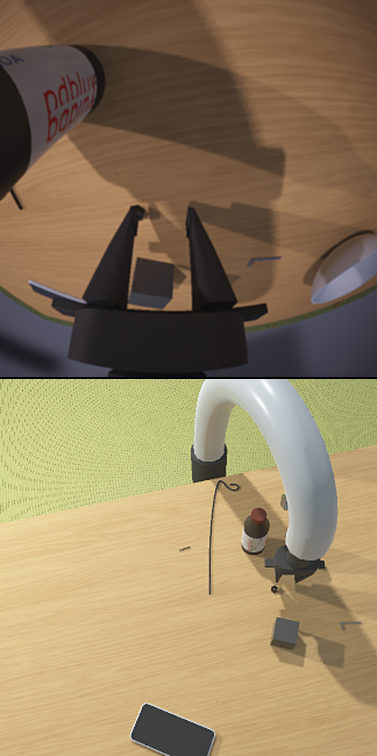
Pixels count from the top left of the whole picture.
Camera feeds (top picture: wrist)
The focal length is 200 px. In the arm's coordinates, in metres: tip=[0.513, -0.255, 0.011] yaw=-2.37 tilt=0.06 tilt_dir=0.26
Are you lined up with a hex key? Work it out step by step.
Hex key: pixel (263, 259)
Where the gripper would land: (164, 197)
Gap right in the image ≈ 0.119 m
Gap up in the image ≈ -0.086 m
Image right, in the arm's axes = (cos(yaw), sin(yaw)) = (cos(-2.37), sin(-2.37)) = (-0.717, -0.697)
Image up, in the arm's axes = (-sin(yaw), cos(yaw)) = (0.697, -0.717)
Move = gap right × image right + gap up × image up = 0.119 × (-0.717, -0.697) + (-0.086) × (0.697, -0.717) = (-0.145, -0.021) m
New position = tip + move = (0.513, -0.255) + (-0.145, -0.021) = (0.368, -0.276) m
Distance to move = √((-0.145)² + (-0.021)²) = 0.147 m
Lined up (within 0.02 m)? 0.147 ≥ 0.02, so no
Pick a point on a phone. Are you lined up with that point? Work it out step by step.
Phone: pixel (52, 292)
Where the gripper would land: (164, 197)
Gap right in the image ≈ -0.224 m
Gap up in the image ≈ -0.270 m
Image right, in the arm's axes = (cos(yaw), sin(yaw)) = (cos(-2.37), sin(-2.37)) = (-0.717, -0.697)
Image up, in the arm's axes = (-sin(yaw), cos(yaw)) = (0.697, -0.717)
Move = gap right × image right + gap up × image up = -0.224 × (-0.717, -0.697) + (-0.270) × (0.697, -0.717) = (-0.028, 0.350) m
New position = tip + move = (0.513, -0.255) + (-0.028, 0.350) = (0.485, 0.095) m
Distance to move = √((-0.028)² + 0.350²) = 0.351 m
Lined up (within 0.02 m)? 0.351 ≥ 0.02, so no
